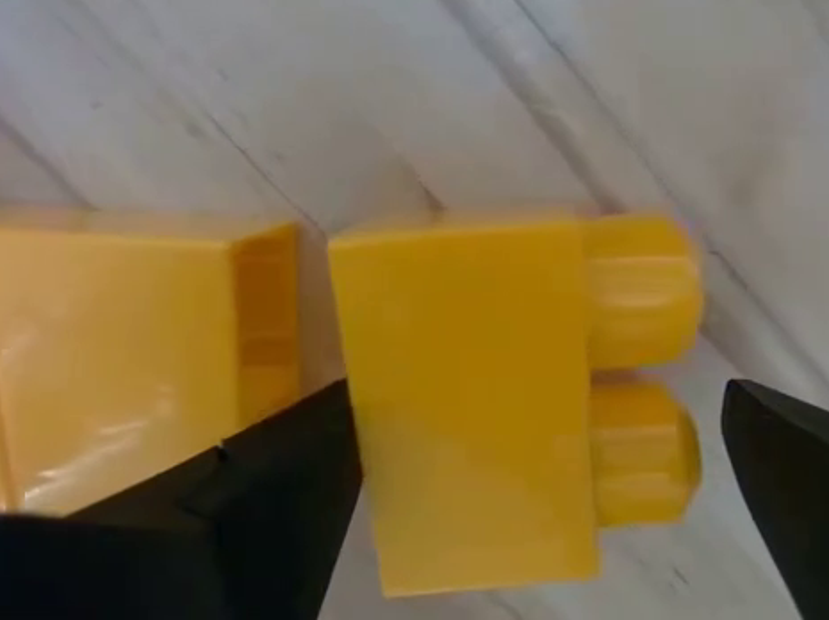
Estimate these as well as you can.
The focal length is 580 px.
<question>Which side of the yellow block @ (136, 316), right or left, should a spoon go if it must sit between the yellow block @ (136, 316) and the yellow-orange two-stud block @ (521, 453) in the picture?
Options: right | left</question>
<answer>right</answer>
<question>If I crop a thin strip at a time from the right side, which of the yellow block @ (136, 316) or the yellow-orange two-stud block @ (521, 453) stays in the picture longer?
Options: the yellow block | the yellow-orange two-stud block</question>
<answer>the yellow block</answer>
